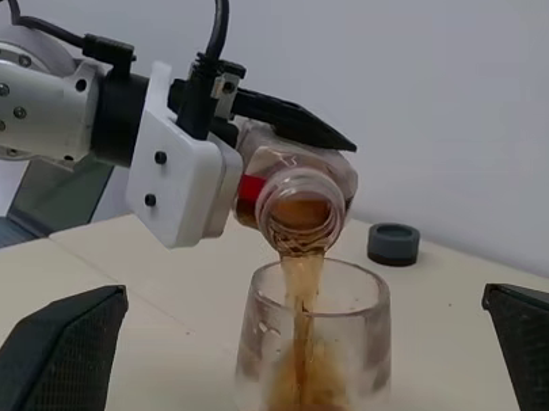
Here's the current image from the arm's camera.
how wide would u say the cap is
6.1 centimetres
Find the depth of the cap.
66.0 centimetres
How far is the bottle from where the picture was taken?
23.1 centimetres
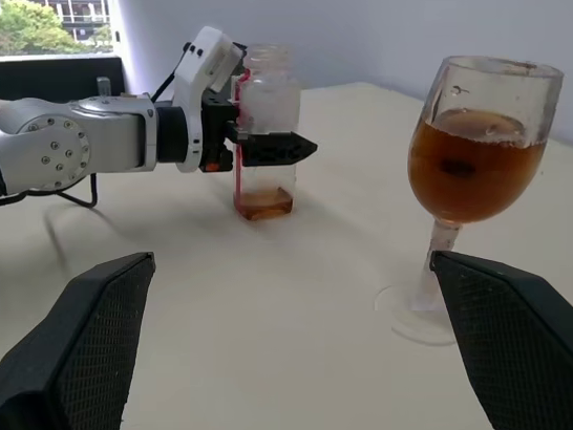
how wide would u say the drink located at (472, 163) is
6.6 centimetres
Find the depth of the bottle.
34.2 centimetres
How far is the drink located at (472, 163) from where the picture was taken?
22.2 centimetres
